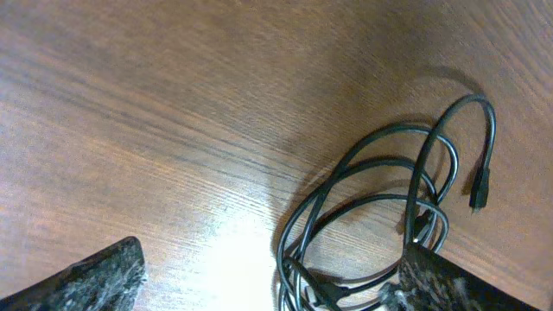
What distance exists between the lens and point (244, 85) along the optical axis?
0.166 meters

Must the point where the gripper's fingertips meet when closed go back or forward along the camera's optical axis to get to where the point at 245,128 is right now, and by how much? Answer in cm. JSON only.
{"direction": "forward", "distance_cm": 8.3}

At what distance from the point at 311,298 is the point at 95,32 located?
0.256 metres

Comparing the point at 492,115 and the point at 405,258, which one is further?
the point at 492,115

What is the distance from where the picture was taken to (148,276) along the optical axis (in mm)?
206

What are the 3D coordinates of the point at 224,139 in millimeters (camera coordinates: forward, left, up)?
(177, 33, 11)

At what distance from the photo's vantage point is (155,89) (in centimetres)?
15.3

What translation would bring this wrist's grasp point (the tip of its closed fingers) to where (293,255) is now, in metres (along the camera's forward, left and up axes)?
(0.140, -0.015, -0.049)

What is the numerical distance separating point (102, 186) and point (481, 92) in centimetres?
28.3

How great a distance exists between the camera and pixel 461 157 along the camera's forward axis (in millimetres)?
249

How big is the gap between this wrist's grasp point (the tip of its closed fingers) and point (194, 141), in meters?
0.101

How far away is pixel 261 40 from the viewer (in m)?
0.158

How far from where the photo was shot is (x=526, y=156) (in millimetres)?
275

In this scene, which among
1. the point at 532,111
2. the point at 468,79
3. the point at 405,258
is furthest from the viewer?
the point at 532,111

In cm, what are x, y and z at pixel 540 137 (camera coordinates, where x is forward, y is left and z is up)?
(26.8, -25.5, 1.8)

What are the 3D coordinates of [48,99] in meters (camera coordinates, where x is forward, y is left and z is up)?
(0.141, 0.116, 0.029)

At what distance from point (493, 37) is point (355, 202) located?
159 millimetres

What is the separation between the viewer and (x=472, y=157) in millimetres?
252

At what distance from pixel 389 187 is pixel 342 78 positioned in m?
0.109

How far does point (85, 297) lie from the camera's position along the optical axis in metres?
0.065

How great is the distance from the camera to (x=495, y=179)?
0.907 ft

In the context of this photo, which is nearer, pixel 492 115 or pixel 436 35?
pixel 436 35

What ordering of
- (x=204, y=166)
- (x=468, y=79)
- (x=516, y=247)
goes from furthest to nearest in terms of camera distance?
1. (x=516, y=247)
2. (x=468, y=79)
3. (x=204, y=166)

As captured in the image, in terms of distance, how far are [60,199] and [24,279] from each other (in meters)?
0.066

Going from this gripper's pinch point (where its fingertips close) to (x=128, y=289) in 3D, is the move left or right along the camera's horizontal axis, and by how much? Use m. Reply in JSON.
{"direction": "left", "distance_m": 0.044}
